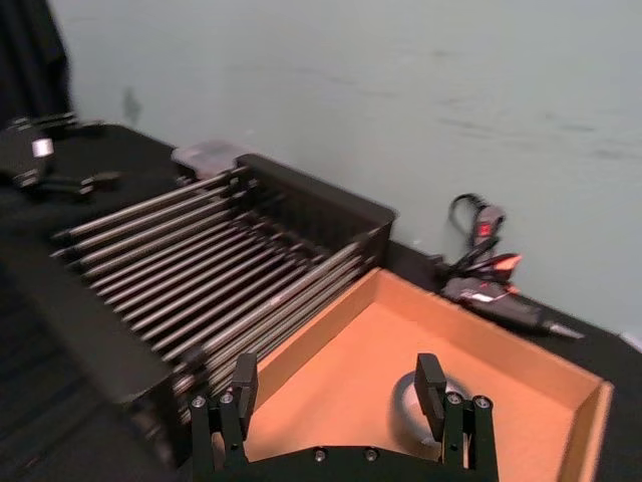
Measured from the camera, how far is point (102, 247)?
1.241 ft

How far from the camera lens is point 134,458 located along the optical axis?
0.857 feet

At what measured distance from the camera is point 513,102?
1.143ft

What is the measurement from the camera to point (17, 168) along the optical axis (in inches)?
13.02

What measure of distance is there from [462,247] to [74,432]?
39.2 centimetres

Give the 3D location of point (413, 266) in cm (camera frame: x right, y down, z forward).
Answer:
(10.4, 2.3, 45.8)

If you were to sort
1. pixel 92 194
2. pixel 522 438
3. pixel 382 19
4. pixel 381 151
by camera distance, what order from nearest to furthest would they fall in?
1. pixel 522 438
2. pixel 92 194
3. pixel 382 19
4. pixel 381 151

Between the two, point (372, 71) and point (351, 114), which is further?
point (351, 114)

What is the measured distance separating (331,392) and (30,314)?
0.290 meters

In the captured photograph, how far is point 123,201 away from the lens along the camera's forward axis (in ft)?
1.814

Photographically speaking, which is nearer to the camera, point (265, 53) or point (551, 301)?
point (551, 301)

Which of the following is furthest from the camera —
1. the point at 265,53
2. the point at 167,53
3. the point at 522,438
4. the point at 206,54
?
the point at 167,53

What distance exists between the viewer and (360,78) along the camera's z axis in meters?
0.438

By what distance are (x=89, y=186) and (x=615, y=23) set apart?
43.8 cm

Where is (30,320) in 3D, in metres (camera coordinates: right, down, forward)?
(-0.269, 0.068, 0.359)

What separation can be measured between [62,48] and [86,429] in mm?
922

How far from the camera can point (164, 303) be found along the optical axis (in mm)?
372

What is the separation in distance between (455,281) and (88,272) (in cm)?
35.2

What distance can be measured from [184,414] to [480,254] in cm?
29.4

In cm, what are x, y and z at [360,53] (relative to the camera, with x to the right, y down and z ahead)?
(4.0, -20.9, 42.5)

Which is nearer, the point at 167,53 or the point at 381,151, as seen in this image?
the point at 381,151

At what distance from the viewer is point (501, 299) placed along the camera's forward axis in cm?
37.1

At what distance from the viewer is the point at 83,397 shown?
0.297m
